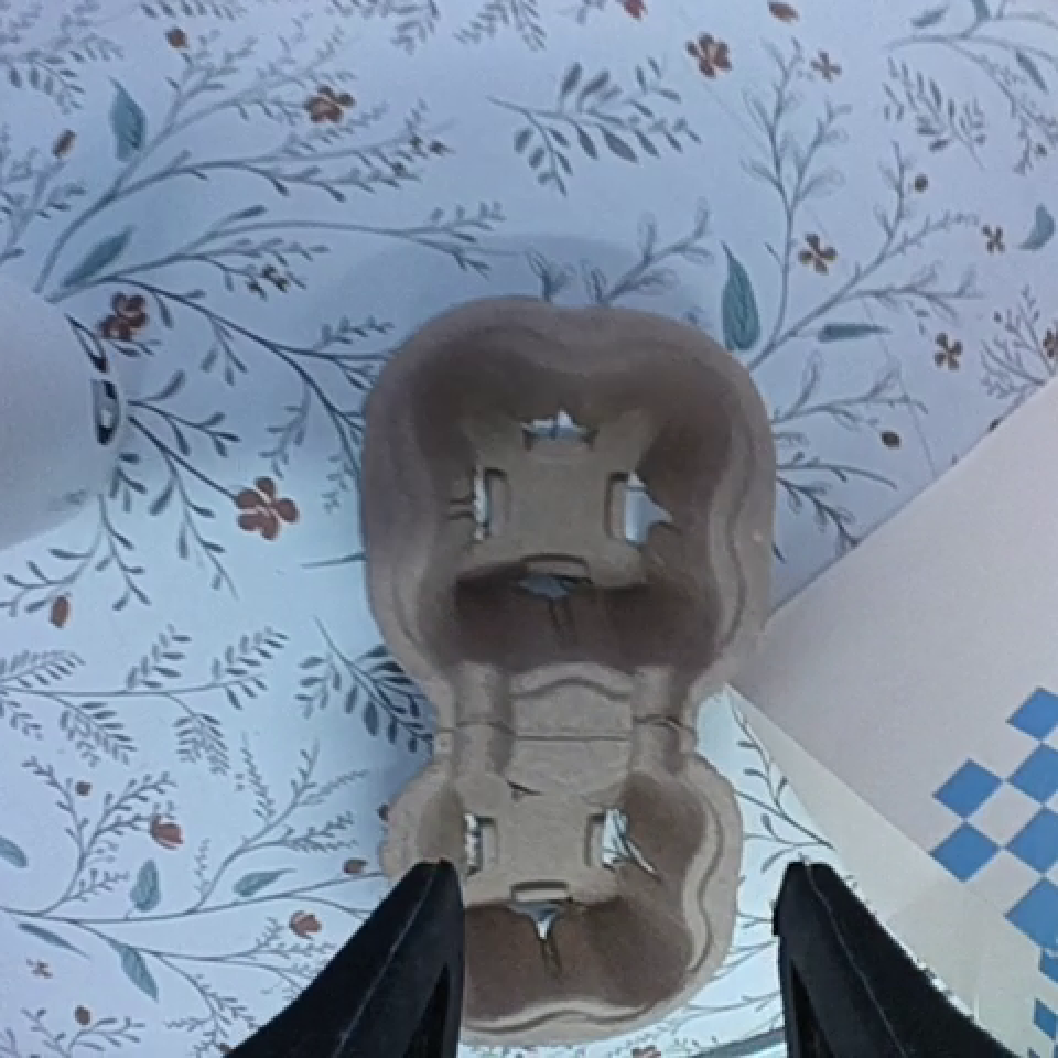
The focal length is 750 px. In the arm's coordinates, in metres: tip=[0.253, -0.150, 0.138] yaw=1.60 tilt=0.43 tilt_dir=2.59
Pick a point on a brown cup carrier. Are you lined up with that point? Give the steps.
Brown cup carrier: pixel (569, 468)
Going straight down, the gripper lands at: (533, 697)
Error right in the picture ≈ 0.018 m
Error up in the picture ≈ 0.056 m
Picture right, in the arm's axes = (cos(yaw), sin(yaw)) = (cos(1.60), sin(1.60)) = (-0.029, 1.000)
Picture up, in the arm's axes = (-sin(yaw), cos(yaw)) = (-1.000, -0.029)
Move = error right × picture right + error up × picture up = 0.018 × (-0.029, 1.000) + 0.056 × (-1.000, -0.029) = (-0.057, 0.016) m
New position = tip + move = (0.253, -0.150) + (-0.057, 0.016) = (0.196, -0.134) m
Length of the move = √((-0.057)² + 0.016²) = 0.059 m
Lined up (within 0.02 m)? 0.059 ≥ 0.02, so no
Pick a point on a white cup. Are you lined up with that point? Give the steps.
White cup: pixel (20, 395)
Going straight down, the gripper lands at: (533, 697)
Error right in the picture ≈ -0.111 m
Error up in the picture ≈ 0.075 m
Picture right, in the arm's axes = (cos(yaw), sin(yaw)) = (cos(1.60), sin(1.60)) = (-0.029, 1.000)
Picture up, in the arm's axes = (-sin(yaw), cos(yaw)) = (-1.000, -0.029)
Move = error right × picture right + error up × picture up = -0.111 × (-0.029, 1.000) + 0.075 × (-1.000, -0.029) = (-0.072, -0.113) m
New position = tip + move = (0.253, -0.150) + (-0.072, -0.113) = (0.181, -0.263) m
Length of the move = √((-0.072)² + (-0.113)²) = 0.134 m
Lined up (within 0.02 m)? 0.134 ≥ 0.02, so no
